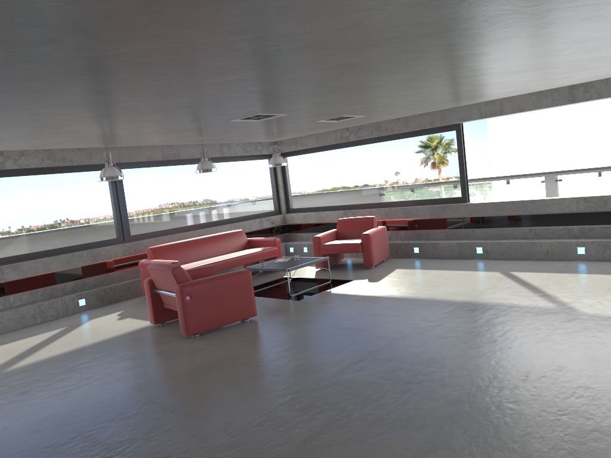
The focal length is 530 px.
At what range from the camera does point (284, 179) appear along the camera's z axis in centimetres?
1298

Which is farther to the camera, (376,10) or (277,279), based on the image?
(277,279)

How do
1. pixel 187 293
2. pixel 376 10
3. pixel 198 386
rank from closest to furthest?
pixel 376 10 < pixel 198 386 < pixel 187 293

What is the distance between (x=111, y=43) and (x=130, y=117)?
290cm

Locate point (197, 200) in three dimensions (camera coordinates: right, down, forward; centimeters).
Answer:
(-230, -60, 1124)

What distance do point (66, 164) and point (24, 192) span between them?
32.3 inches

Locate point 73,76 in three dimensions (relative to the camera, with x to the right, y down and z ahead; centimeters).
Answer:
(-160, -105, 363)

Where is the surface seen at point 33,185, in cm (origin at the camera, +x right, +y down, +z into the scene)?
(-451, -73, 876)

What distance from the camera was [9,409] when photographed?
189 inches

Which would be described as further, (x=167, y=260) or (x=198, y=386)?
(x=167, y=260)

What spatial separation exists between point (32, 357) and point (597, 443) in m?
6.03

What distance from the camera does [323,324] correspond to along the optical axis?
6.37 meters

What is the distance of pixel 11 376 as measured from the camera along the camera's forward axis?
579 centimetres

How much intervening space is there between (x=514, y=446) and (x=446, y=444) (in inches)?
15.7

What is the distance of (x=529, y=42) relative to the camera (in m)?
4.26

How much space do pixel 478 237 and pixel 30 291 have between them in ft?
25.6

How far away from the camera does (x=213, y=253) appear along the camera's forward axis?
10220mm

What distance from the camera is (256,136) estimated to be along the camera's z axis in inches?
386

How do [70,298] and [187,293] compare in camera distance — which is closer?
[187,293]

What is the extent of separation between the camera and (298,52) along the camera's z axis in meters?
3.68

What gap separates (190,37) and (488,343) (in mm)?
3850

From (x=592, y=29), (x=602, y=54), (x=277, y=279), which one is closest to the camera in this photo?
(x=592, y=29)

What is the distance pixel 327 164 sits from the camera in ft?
39.7
